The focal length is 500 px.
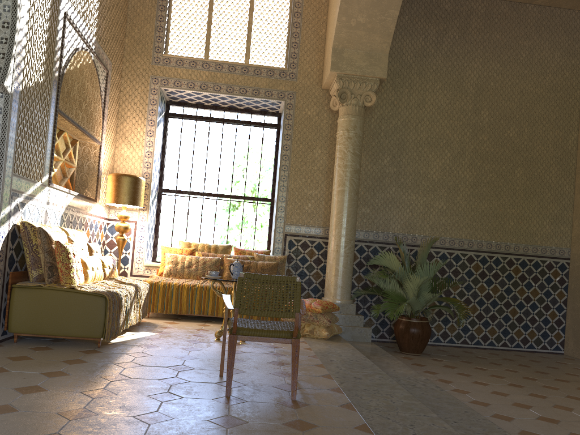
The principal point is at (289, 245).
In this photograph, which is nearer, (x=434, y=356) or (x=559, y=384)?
(x=559, y=384)

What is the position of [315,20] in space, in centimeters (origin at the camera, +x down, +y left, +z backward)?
(-521, -60, -1160)

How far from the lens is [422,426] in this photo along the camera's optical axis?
4414 millimetres

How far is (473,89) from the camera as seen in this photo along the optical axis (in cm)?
1192

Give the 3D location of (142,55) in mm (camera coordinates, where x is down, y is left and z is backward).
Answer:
(-4252, 3297, -11205)

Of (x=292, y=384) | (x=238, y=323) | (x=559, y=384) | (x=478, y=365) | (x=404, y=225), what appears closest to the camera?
(x=292, y=384)

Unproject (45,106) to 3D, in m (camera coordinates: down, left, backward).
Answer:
(-2.00, 3.52, -7.21)

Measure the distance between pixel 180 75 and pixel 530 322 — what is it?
9.96 meters

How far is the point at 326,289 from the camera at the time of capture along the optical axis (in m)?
10.7

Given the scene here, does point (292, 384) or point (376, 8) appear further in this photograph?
point (376, 8)

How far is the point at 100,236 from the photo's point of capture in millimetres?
10559

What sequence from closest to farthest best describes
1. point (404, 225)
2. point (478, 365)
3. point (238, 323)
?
point (238, 323)
point (478, 365)
point (404, 225)

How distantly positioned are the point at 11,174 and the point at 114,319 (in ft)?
7.45

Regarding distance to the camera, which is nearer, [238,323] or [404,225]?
[238,323]

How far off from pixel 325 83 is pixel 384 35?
1613 millimetres

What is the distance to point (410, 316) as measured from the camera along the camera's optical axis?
35.0 feet

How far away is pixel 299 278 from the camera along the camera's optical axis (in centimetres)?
499

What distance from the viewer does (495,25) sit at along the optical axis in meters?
12.0

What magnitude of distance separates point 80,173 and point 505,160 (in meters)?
9.47

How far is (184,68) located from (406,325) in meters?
7.42

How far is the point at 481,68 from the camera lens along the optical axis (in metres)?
11.9

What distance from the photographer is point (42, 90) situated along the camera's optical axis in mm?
7091

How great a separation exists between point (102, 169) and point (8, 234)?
13.5 ft
